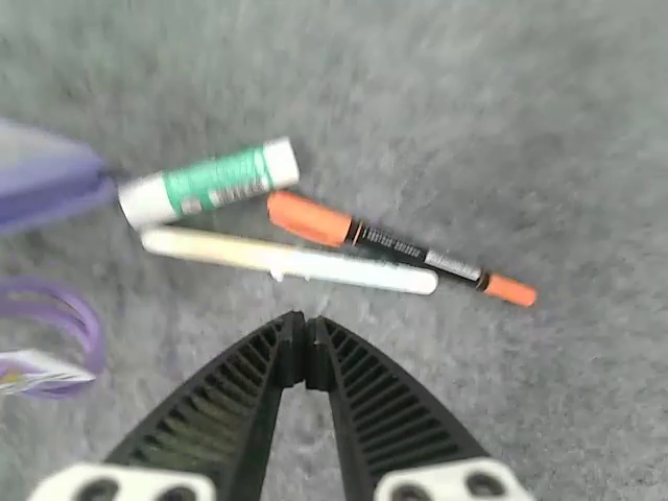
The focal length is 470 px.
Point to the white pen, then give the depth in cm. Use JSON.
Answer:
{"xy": [293, 262], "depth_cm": 23.4}

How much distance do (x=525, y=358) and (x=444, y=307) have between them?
50 millimetres

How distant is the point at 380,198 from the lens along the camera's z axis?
9.35 inches

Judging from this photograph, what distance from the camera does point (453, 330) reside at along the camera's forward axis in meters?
0.242

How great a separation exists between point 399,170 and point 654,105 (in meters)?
0.133

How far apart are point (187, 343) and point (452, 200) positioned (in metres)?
0.151

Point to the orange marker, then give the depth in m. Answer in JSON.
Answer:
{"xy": [402, 249], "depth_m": 0.236}

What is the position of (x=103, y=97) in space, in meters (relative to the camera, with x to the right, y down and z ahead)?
(-0.110, -0.073, 0.234)

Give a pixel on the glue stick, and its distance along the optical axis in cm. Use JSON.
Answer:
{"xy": [210, 183], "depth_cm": 21.9}

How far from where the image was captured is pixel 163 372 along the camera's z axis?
0.783 feet

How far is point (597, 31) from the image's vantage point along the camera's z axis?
0.779ft

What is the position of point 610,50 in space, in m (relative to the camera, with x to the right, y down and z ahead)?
(0.141, -0.097, 0.237)

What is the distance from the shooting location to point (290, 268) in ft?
0.770

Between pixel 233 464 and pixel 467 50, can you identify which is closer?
pixel 233 464

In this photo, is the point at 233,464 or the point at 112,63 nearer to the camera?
the point at 233,464

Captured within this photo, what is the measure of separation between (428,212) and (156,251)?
0.137 metres

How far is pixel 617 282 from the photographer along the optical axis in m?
0.242

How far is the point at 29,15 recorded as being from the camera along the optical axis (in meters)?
0.233

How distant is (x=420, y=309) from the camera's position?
241mm
